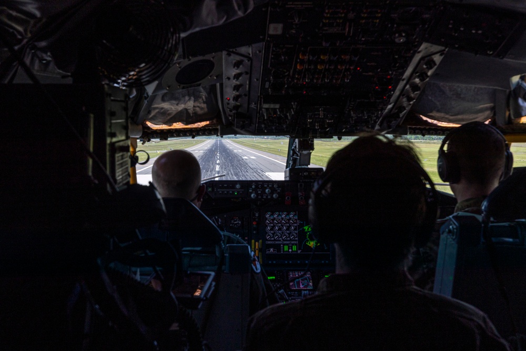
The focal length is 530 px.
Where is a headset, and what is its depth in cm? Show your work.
Pixel: (330, 204)
Endpoints: (309, 207), (437, 200)
Apparent size = √((437 − 309)² + (207 − 200)²) = 128 px
True size ≈ 21.0 cm
Distance from the camera = focal length × true size ÷ apparent size = 530 × 21.0 ÷ 128 = 87.0 cm
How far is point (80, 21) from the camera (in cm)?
121.0
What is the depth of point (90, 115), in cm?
80.1
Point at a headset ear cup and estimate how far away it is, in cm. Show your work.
Pixel: (448, 167)
Endpoints: (443, 150), (453, 183)
Apparent size = √((453 − 443)² + (183 − 150)²) = 34 px
True size ≈ 9.0 cm
Distance from the camera = focal length × true size ÷ apparent size = 530 × 9.0 ÷ 34 = 140.3 cm
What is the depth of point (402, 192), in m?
0.821
